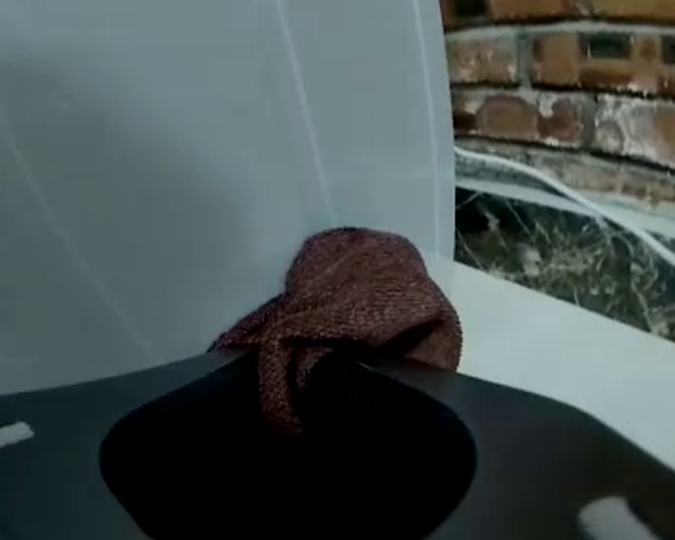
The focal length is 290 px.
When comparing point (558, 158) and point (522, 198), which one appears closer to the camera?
point (558, 158)

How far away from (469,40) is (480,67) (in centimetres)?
2.9

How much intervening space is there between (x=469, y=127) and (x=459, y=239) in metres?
0.143

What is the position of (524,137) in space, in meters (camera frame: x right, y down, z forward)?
(0.195, -0.123, 0.250)

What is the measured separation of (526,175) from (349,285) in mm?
275

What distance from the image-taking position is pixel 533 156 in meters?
0.255

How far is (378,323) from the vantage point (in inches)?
3.79

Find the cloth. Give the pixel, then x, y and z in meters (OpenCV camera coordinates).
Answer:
(355,296), at (0.006, 0.009, 0.099)

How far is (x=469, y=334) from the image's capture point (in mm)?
319

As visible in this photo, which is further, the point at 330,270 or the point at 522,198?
the point at 522,198

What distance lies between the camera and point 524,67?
204mm

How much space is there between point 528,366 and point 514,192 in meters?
0.178

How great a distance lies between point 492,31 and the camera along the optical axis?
0.648ft

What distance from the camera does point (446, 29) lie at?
22.2 cm

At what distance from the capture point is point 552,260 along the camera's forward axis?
0.951 feet

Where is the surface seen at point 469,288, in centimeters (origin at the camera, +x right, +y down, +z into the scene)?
(16.7, 2.8, 36.3)

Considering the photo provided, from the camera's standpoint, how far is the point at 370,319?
96 mm

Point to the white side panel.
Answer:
[101,65]
